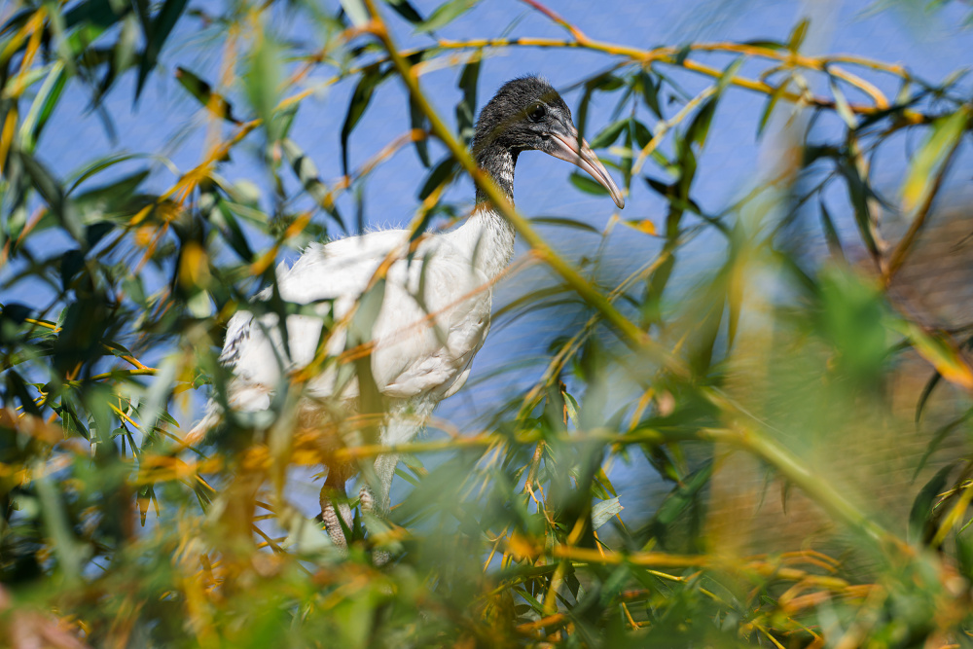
For this image, determine the depth of the narrow willow leaf at (x=59, y=527). 65.7 cm
Could you tell me how far apart the narrow willow leaf at (x=59, y=527) and the spot at (x=816, y=247) really are? 55.1 cm
What's the range from the camera to the spot at (x=943, y=267)? 76.4 cm
